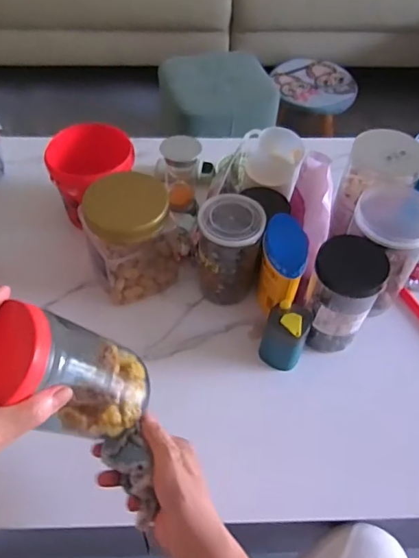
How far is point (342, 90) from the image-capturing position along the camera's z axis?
5.014 feet

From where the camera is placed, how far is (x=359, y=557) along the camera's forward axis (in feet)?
1.71

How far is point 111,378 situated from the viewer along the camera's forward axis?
1.489ft

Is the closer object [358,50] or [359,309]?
[359,309]

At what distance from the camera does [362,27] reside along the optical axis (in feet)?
4.86

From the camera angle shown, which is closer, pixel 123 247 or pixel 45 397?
pixel 45 397

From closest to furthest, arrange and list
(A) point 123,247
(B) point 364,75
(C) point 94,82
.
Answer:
(A) point 123,247, (C) point 94,82, (B) point 364,75

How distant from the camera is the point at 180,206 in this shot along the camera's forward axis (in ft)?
2.67

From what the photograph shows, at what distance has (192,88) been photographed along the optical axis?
1308 mm

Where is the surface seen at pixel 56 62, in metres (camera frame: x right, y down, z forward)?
(-0.523, -0.742, 1.655)

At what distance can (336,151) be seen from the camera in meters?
0.83

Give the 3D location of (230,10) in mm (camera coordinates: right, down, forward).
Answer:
(65, -832, 1519)

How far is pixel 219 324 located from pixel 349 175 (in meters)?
0.29

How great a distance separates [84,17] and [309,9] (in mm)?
689

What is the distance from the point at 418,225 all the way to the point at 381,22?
3.638ft

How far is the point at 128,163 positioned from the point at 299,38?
106.2cm

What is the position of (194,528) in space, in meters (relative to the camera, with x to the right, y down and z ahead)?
(-0.013, 0.209, 0.405)

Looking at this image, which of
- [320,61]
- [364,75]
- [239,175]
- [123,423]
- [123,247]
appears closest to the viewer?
[123,423]

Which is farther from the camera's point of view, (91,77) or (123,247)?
(91,77)

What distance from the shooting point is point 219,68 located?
4.435ft

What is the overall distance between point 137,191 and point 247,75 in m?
0.85

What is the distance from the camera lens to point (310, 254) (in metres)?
0.64

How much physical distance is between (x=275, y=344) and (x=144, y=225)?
0.756 ft
